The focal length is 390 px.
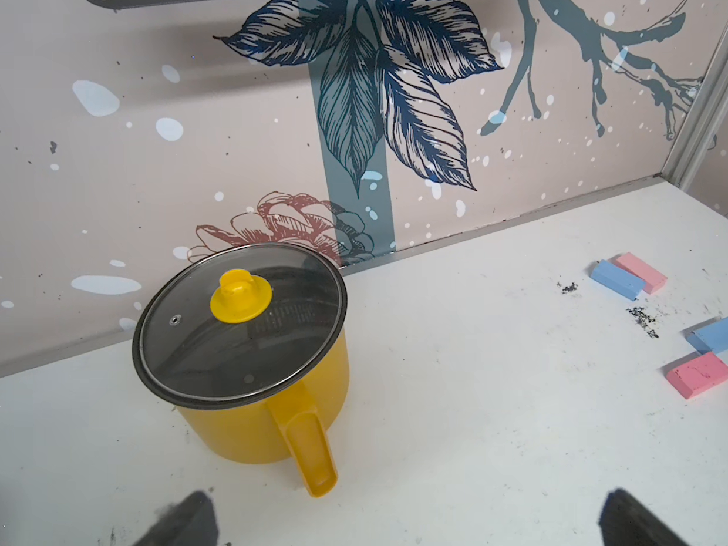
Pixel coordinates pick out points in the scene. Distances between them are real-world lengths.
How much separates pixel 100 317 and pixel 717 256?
836 millimetres

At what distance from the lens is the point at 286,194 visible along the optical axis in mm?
513

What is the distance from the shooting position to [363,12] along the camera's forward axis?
423 mm

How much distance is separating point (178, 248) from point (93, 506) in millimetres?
260

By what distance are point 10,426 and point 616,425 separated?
0.611 m

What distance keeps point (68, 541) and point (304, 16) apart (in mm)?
490

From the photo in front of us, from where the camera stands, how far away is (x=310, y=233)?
555 millimetres

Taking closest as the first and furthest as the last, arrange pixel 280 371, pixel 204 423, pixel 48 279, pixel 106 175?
pixel 280 371, pixel 204 423, pixel 106 175, pixel 48 279

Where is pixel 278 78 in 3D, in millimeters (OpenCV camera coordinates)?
(-88, -192, 436)

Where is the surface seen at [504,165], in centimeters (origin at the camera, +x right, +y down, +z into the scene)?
(21.7, -15.5, 59.3)

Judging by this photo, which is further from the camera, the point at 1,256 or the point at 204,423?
the point at 1,256

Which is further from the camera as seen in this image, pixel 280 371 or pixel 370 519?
pixel 370 519

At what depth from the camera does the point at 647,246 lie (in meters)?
0.547

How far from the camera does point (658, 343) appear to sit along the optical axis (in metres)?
0.430

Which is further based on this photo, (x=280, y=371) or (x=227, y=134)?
(x=227, y=134)

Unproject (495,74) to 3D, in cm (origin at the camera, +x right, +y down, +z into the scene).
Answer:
(17.3, -24.2, 50.7)

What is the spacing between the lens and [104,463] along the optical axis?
0.397 m

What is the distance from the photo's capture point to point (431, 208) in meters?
0.596

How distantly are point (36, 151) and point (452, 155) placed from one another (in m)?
0.458

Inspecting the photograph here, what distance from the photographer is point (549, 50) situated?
0.508m

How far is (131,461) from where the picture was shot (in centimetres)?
39.5

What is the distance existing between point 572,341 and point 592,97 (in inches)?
14.25

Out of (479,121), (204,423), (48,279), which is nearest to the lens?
(204,423)
